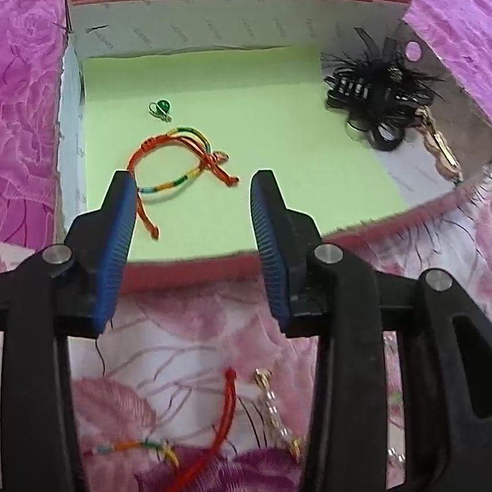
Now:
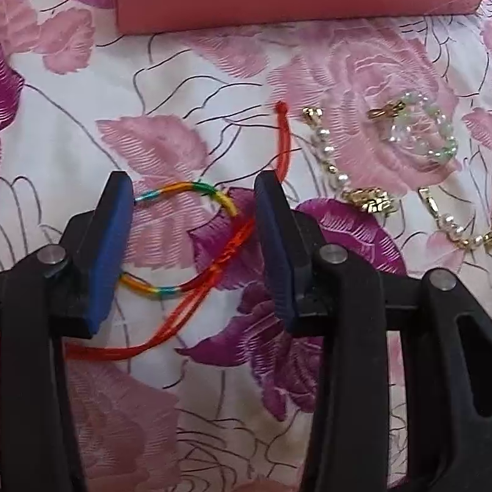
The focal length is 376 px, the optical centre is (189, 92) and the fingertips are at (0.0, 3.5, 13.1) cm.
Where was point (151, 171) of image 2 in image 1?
[107, 427]
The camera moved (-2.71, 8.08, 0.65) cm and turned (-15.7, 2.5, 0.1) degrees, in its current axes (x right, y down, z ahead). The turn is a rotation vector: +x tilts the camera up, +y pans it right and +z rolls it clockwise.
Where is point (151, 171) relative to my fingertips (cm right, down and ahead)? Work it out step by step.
Same point in image 1: (107, 427)
Lens distortion: too large to triangulate
Estimated depth ≈ 13.7 cm
Right of the camera = (x - centre x) · depth / focal length = (151 - 189) · 13.7 / 376 = -1.4 cm
Down from the camera = (y - centre y) · depth / focal length = (171 - 92) · 13.7 / 376 = 2.9 cm
Offset = (right, down, depth) - fingertips = (-1.4, 2.9, 13.7) - (0.0, 3.5, 13.1) = (-1.4, -0.6, 0.6) cm
Between the fingers? maybe
